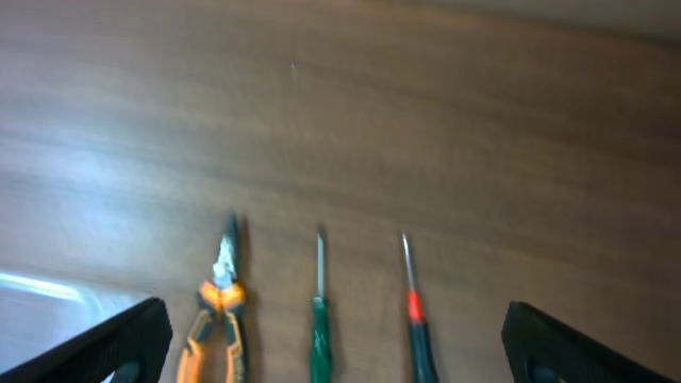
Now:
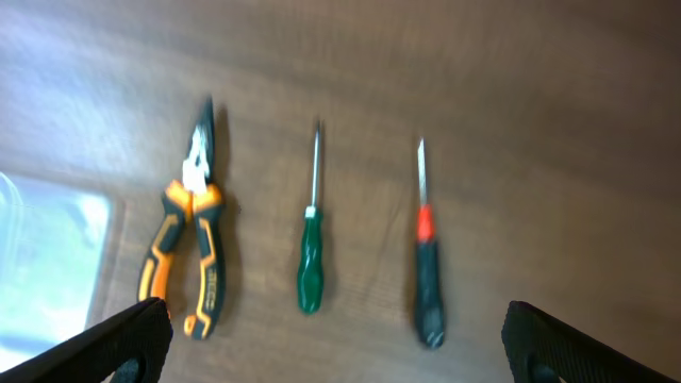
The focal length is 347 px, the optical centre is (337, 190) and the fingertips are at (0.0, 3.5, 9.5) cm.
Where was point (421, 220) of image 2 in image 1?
[412, 303]
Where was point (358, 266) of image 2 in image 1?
[361, 347]
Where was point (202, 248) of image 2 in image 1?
[229, 337]
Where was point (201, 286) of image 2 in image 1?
[229, 372]
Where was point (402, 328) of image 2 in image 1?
out of view
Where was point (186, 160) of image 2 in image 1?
[216, 263]
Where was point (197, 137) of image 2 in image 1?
[224, 244]
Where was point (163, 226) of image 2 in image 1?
[196, 319]
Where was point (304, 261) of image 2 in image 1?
[315, 345]
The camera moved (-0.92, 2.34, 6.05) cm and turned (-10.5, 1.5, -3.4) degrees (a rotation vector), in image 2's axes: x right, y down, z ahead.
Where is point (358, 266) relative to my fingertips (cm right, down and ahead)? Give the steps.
Match in image 1: (361, 347)
Lens distortion: small
With the camera's turn undone = (361, 347) rotated by (10.5, -1.5, 3.4) degrees = (344, 276)
Shift in x = 344 - 358 = -14 px
Pixels from centre = 344 - 337 = 7 px
Depth = (focal length · move right - pixels from centre · move ahead) / shift = (347 · (-0.92) - 7 · 6.05) / (-14) = (-319.24 - 42.35) / (-14) = -361.59 / (-14) = 25.8 cm
Right of the camera = (x - centre x) · depth / focal length = (358 - 337) · 25.8 / 347 = 1.6 cm
Down from the camera = (y - centre y) · depth / focal length = (266 - 190) · 25.8 / 347 = 5.7 cm
From the fingertips = (right, down, depth) - fingertips = (1.6, 5.7, 25.8) - (0.0, 3.5, 9.5) = (1.6, 2.2, 16.3) cm
If I closed now, would that point be between the fingertips? no
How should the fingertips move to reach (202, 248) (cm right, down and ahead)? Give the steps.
Match in image 1: (229, 337)
Lens distortion: small
With the camera's turn undone = (229, 337) rotated by (10.5, -1.5, 3.4) degrees = (219, 261)
Shift in x = 219 - 202 = 17 px
Pixels from centre = 219 - 337 = -118 px
Depth = (focal length · move right - pixels from centre · move ahead) / shift = (347 · (-0.92) - (-118) · 6.05) / 17 = (-319.24 - (-713.9)) / 17 = 394.66 / 17 = 23.2 cm
Right of the camera = (x - centre x) · depth / focal length = (202 - 337) · 23.2 / 347 = -9.0 cm
Down from the camera = (y - centre y) · depth / focal length = (248 - 190) · 23.2 / 347 = 3.9 cm
From the fingertips = (right, down, depth) - fingertips = (-9.0, 3.9, 23.2) - (0.0, 3.5, 9.5) = (-9.0, 0.4, 13.7) cm
If I closed now, would that point be between the fingertips? no
